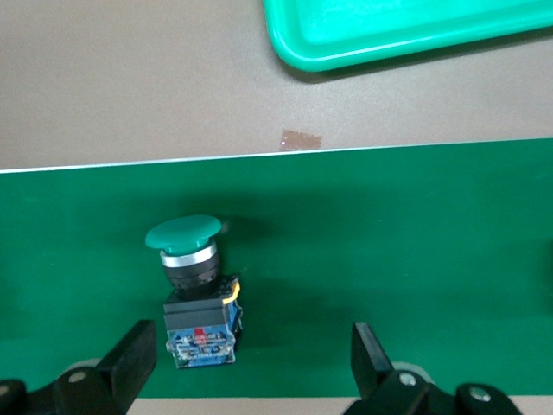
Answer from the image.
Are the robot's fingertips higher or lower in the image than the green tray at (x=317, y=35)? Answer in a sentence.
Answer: The robot's fingertips are lower in the image.
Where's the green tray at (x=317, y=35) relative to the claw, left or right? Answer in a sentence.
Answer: For alignment with the green tray at (x=317, y=35), the direction of travel is right.
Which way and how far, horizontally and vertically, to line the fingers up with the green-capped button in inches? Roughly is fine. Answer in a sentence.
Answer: Lining up the fingers on the green-capped button means moving them 1 inch to the left and 2 inches up.
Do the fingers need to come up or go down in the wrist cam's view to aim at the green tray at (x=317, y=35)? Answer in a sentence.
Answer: Pointing the TCP at the green tray at (x=317, y=35) means moving it in the image up.
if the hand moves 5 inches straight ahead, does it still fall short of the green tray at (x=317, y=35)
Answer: no
